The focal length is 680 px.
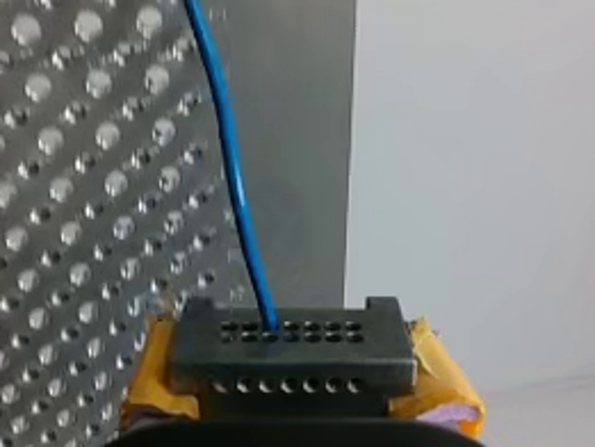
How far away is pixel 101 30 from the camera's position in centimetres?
23.0

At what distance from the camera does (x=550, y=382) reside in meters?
1.382

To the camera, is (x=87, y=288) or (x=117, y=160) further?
(x=87, y=288)

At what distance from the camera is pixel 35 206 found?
25.7 cm

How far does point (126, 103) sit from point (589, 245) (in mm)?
1132

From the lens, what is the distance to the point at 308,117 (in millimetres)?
261

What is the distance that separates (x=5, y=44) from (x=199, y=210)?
9.0 centimetres

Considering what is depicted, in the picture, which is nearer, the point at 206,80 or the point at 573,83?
the point at 206,80

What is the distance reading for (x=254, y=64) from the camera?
9.70 inches

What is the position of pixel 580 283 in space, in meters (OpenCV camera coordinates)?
(0.512, 0.110, 1.261)

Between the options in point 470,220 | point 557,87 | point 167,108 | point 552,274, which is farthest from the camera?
point 552,274

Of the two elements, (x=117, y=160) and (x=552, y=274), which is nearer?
(x=117, y=160)

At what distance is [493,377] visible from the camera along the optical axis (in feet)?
4.411

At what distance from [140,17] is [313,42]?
0.198 ft

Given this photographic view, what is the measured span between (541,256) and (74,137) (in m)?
1.091

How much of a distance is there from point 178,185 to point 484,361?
1162 mm

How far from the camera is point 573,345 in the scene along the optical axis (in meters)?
1.342

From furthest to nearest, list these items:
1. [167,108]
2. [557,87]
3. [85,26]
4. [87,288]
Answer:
[557,87] > [87,288] > [167,108] > [85,26]

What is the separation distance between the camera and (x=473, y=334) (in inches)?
50.17

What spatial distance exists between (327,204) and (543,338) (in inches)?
45.40

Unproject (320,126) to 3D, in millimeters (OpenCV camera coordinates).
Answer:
(9, -37, 264)

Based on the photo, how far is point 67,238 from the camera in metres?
0.266

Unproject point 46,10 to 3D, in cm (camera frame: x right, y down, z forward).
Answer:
(-8.1, -6.9, 22.3)
